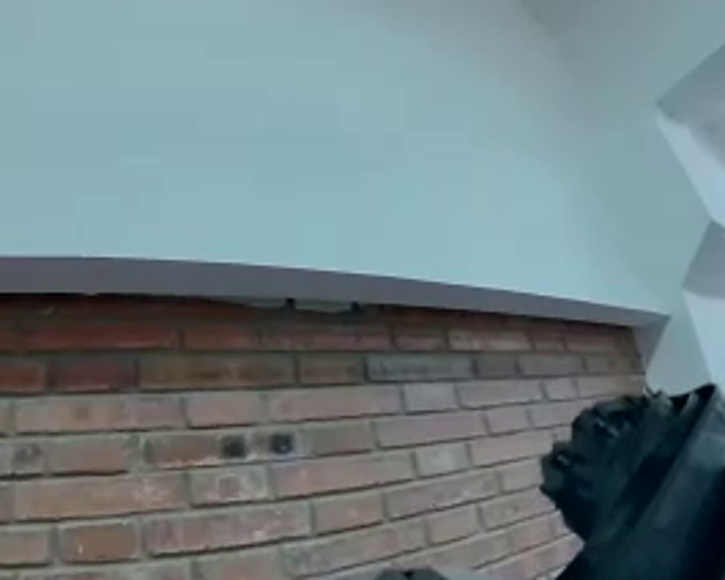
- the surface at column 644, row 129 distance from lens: 1.099 metres.
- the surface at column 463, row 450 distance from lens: 0.688 metres.
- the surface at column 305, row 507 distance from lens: 0.545 metres.
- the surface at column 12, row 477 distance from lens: 0.416 metres.
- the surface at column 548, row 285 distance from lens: 0.783 metres.
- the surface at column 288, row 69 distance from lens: 0.757 metres.
